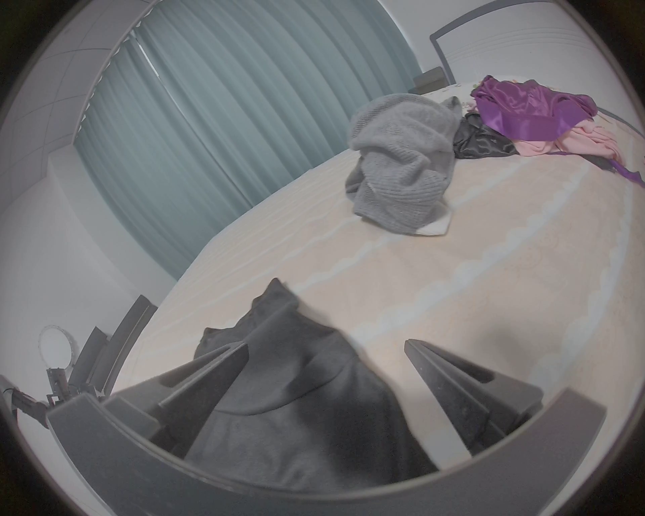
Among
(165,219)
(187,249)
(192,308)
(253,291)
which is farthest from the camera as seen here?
(187,249)

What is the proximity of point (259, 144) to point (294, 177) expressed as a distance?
368 mm

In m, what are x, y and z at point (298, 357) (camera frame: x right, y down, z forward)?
(-0.015, 0.066, 0.105)

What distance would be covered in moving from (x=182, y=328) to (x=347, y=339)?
358 mm

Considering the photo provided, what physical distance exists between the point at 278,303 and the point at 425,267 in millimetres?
127

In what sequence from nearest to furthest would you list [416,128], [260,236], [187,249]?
[416,128] → [260,236] → [187,249]

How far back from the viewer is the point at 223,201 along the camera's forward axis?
134.3 cm

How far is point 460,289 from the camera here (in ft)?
0.303

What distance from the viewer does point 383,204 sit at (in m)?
0.152

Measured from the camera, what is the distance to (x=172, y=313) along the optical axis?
0.402 m

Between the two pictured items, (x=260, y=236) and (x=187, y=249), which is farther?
(x=187, y=249)

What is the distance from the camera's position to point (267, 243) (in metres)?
0.345

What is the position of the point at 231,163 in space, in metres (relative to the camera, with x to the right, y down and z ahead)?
(-0.707, -0.743, 1.166)

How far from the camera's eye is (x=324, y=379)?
90 mm

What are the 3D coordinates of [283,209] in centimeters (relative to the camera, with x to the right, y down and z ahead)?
(-11.7, -14.5, 50.6)

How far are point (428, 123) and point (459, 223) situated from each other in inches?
5.90

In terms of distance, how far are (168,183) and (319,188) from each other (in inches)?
65.07

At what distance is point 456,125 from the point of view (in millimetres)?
181

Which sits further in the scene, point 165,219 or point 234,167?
point 165,219

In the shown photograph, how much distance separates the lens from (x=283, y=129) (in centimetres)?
105.4

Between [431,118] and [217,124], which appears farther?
[217,124]

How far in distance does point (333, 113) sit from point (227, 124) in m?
0.779

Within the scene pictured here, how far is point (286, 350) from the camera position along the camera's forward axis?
0.366 ft
